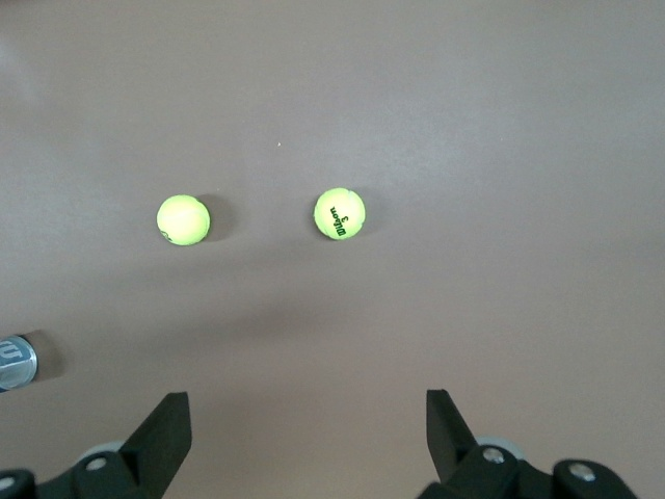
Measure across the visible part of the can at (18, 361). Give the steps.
Real span ≈ 6.9 cm
Edges: (18, 337), (18, 387)
Apparent span = 387 - 337 = 50 px
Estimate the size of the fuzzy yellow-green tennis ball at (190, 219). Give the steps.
Real span ≈ 6.5 cm
Edges: (157, 219), (209, 219)
Apparent span = 209 - 157 = 52 px
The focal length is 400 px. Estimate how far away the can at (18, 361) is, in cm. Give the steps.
Depth = focal length × real span / apparent span = 400 × 6.9 / 50 = 55.2 cm
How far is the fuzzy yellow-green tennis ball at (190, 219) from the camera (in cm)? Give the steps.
Depth = focal length × real span / apparent span = 400 × 6.5 / 52 = 50.0 cm
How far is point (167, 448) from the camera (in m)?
0.13
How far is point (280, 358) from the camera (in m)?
0.60
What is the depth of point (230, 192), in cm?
57.2
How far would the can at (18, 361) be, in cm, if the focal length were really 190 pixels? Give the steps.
Depth = focal length × real span / apparent span = 190 × 6.9 / 50 = 26.2 cm
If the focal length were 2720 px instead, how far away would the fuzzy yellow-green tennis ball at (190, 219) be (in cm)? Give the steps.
Depth = focal length × real span / apparent span = 2720 × 6.5 / 52 = 340.0 cm
